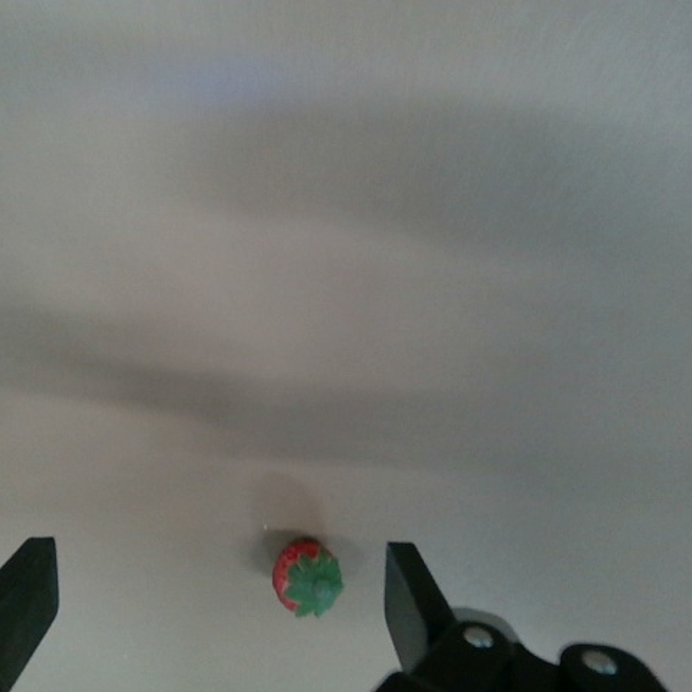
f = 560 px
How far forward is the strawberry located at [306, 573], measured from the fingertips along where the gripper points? Roughly 7.9 centimetres
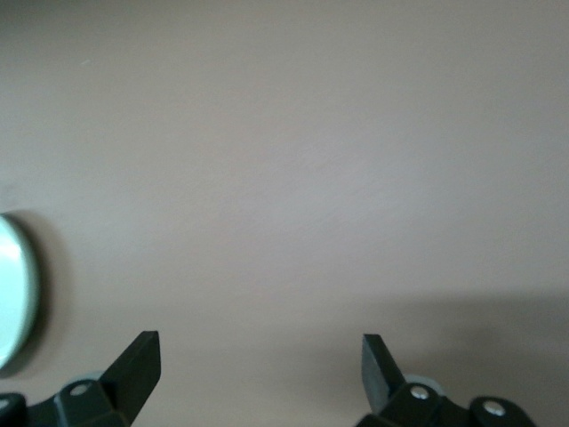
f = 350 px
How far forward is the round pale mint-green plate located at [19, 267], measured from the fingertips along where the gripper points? Roughly 22.3 centimetres
